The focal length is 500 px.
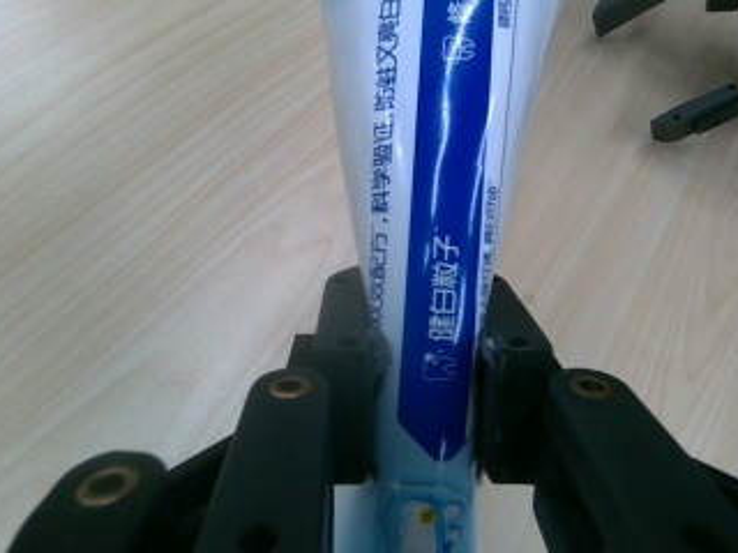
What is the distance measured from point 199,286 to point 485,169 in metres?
0.151

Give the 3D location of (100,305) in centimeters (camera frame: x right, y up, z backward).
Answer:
(-10.4, -1.1, -19.1)

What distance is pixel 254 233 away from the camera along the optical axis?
0.216m

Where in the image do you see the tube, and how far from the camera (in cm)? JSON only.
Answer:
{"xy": [430, 231], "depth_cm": 8.3}

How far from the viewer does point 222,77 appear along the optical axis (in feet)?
0.810

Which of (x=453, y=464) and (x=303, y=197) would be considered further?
(x=303, y=197)

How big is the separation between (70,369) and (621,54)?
353 mm

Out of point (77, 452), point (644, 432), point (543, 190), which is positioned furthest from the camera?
point (543, 190)

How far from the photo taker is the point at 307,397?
0.070 meters

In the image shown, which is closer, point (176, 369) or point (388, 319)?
point (388, 319)

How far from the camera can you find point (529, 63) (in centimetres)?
8.4

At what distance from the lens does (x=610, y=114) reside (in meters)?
0.295

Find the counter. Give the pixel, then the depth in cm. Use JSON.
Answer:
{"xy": [84, 231], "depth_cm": 20.2}

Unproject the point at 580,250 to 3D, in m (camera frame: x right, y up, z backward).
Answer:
(0.105, 0.013, -0.249)

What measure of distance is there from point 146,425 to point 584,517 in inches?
6.21

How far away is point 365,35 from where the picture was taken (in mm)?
82

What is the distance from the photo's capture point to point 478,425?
86 mm

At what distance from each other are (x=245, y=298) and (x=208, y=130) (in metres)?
0.086

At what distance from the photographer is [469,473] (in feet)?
0.285
